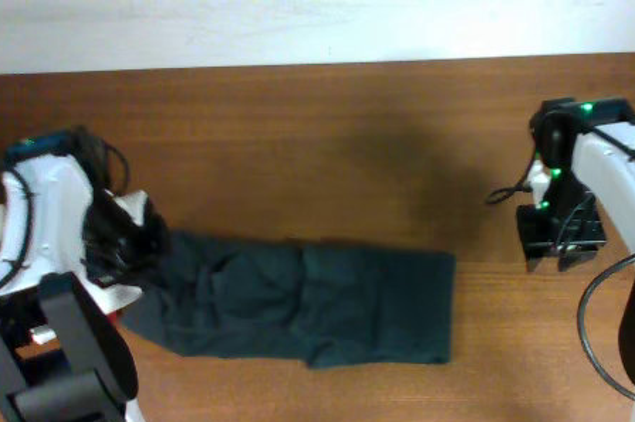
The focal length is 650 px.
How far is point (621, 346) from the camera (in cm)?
58.5
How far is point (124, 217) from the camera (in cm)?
74.7
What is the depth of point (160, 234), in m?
0.789
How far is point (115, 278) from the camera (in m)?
0.777
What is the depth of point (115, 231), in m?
0.736
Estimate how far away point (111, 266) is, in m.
0.777
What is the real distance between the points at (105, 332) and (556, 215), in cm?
50.6
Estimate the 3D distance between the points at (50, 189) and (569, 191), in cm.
53.3
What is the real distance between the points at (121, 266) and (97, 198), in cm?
10.3
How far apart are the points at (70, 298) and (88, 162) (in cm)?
22.4
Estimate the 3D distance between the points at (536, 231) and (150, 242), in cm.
47.2
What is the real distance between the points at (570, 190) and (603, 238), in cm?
10.7
